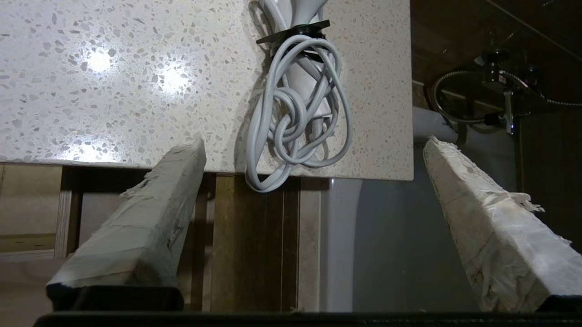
So how far away from us is the surface at column 183, row 40 in this picture, in inches? Digits only.
7.8
I need to know which of the surface at column 47, row 180 and the surface at column 393, row 121 is farther from the camera.
surface at column 47, row 180
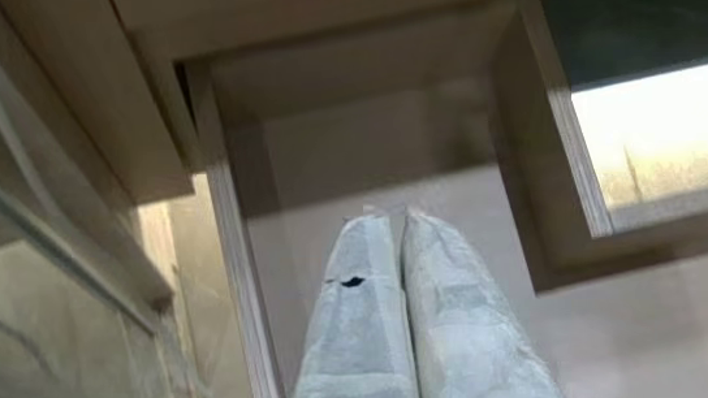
So how far away from us is the surface at column 527, row 129 in this picture, in inches? Digits only.
25.8
I need to know which of the surface at column 289, row 156 and the surface at column 594, row 225 is farther from the camera.
surface at column 289, row 156
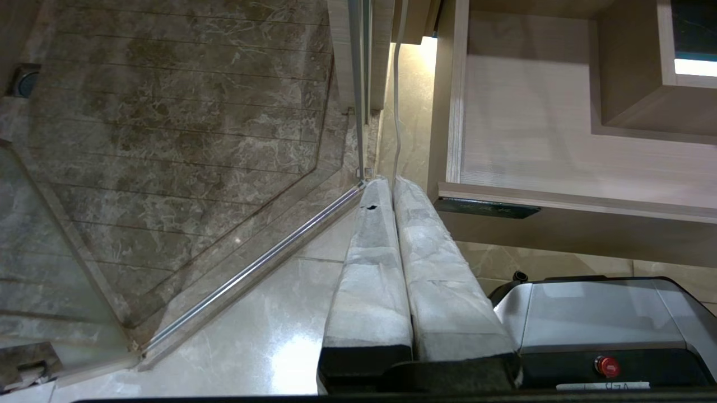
So how far away from us is the tiled floor near column 269, row 330 in this picture, in inches? Digits only.
25.1
